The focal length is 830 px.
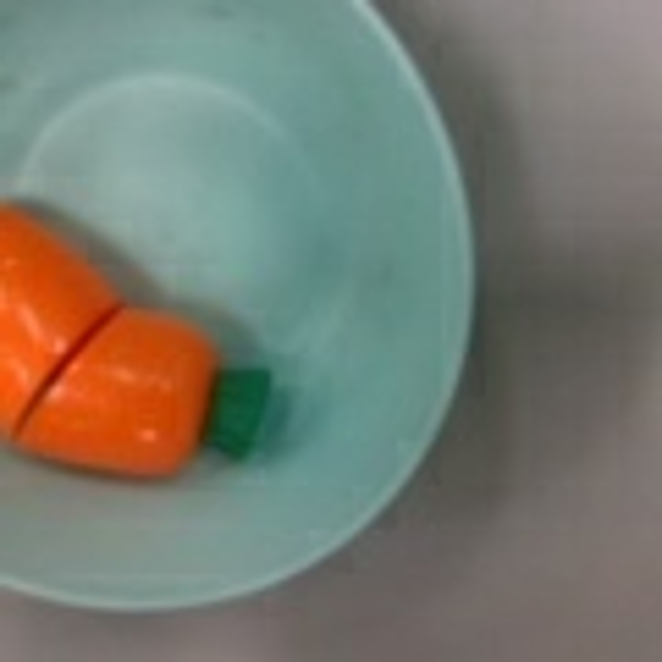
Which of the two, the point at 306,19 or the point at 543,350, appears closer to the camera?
the point at 306,19

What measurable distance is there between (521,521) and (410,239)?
81mm

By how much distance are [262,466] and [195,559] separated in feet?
0.09

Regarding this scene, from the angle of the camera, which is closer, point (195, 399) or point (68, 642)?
point (195, 399)

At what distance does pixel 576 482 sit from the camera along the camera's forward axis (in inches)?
7.84

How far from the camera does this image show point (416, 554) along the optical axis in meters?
0.21

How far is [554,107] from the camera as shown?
0.18m

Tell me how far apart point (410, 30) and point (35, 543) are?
0.13 metres

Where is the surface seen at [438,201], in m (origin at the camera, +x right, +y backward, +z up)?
(0.014, -0.144, 0.027)

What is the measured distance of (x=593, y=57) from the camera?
0.17 m

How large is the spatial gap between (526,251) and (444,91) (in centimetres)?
3.9

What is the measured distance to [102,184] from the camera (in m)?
0.19

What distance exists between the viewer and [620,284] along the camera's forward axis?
0.18 m

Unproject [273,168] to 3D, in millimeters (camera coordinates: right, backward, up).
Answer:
(-18, -182, 41)

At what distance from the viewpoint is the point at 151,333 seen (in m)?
0.17

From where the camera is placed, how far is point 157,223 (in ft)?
0.62

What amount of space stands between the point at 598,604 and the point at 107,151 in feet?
0.52

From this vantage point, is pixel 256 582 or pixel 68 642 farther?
pixel 68 642

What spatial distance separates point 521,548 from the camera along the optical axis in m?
0.20

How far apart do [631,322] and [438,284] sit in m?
0.06

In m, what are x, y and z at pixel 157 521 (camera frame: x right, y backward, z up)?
(-0.042, -0.177, -0.035)
